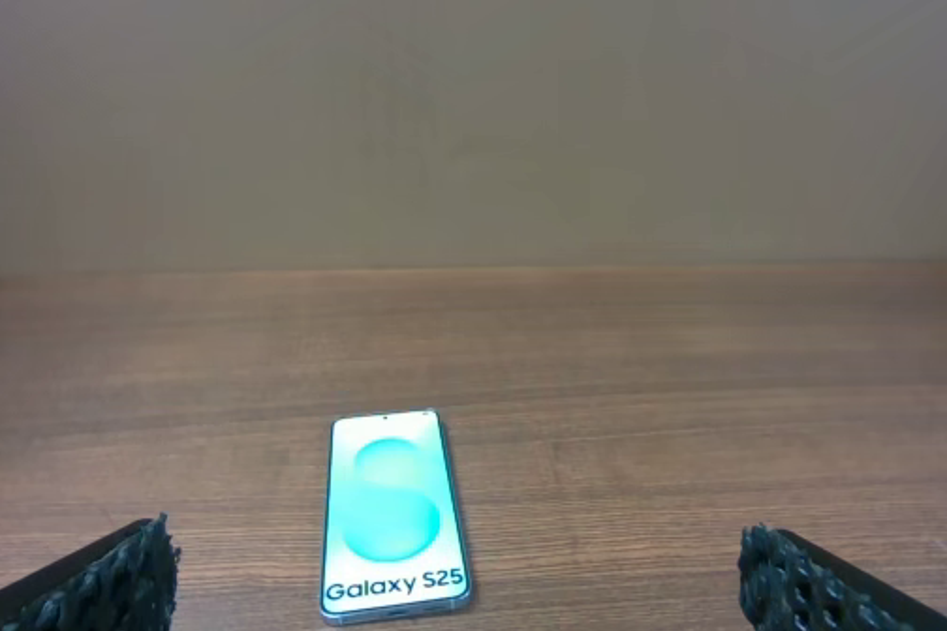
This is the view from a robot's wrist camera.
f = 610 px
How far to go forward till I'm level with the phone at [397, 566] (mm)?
142
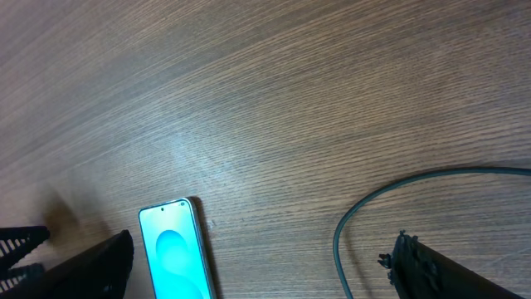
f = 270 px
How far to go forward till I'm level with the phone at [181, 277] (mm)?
108
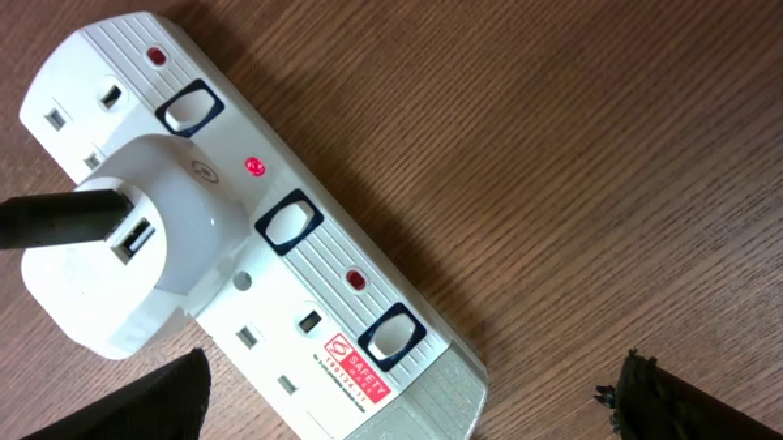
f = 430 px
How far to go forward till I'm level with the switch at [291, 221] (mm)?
62
